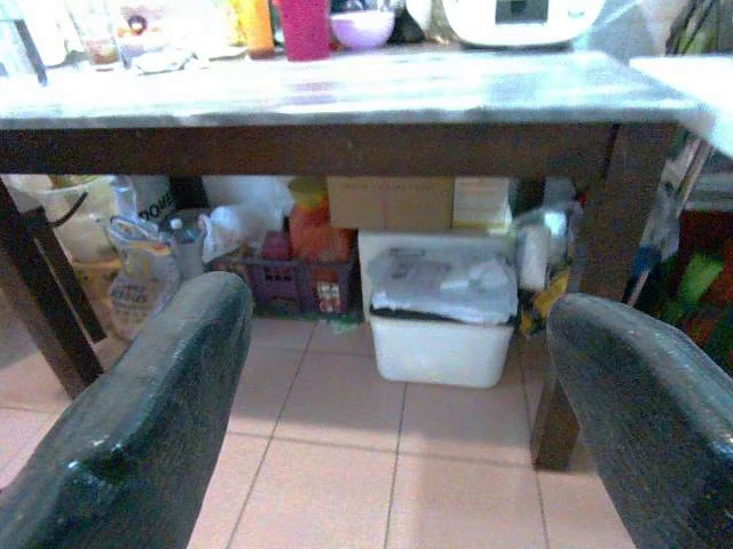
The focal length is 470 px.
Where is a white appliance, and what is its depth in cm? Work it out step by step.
Location: (495, 23)
Edges: (449, 23), (592, 23)
Size in the image = 592 − 449 = 143 px
Physical size ≈ 24.2 cm
Distance = focal length × physical size / size in the image = 470 × 24.2 / 143 = 79.5 cm
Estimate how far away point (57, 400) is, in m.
1.120
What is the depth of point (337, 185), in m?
1.107
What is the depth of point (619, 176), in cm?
56.3
